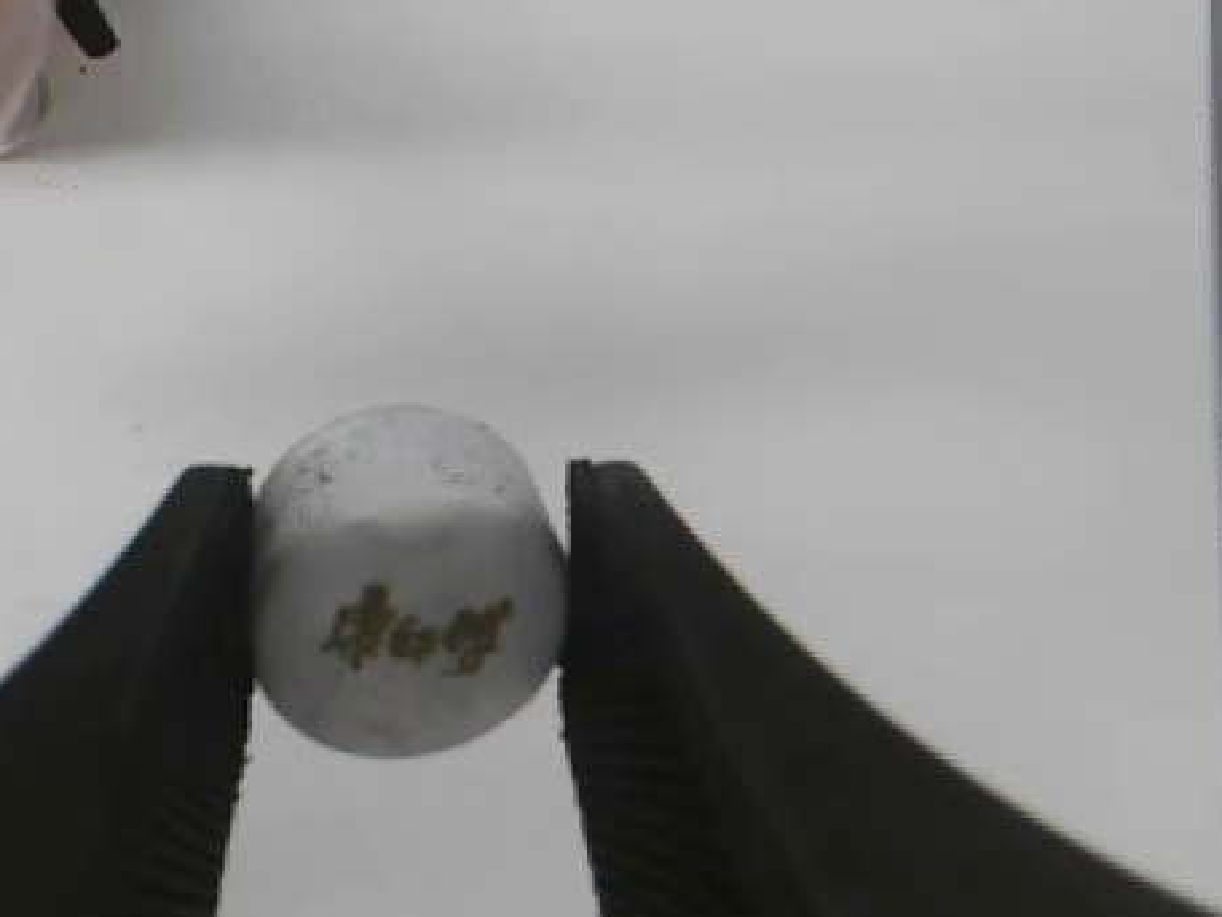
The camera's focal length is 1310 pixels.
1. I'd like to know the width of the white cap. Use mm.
26 millimetres, roughly.
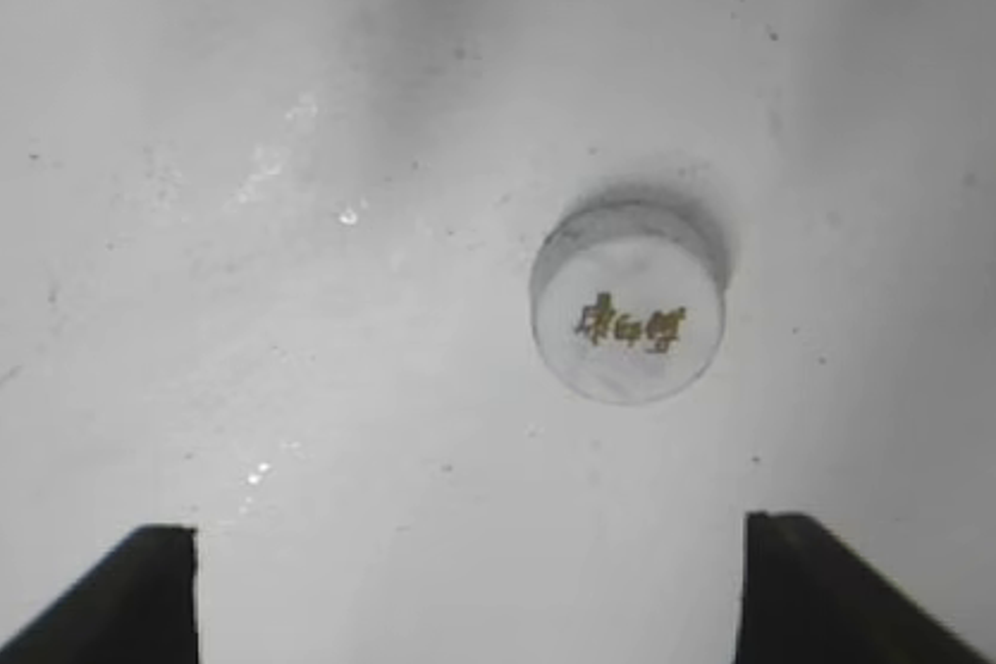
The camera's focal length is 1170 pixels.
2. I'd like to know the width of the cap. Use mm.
28 millimetres, roughly.
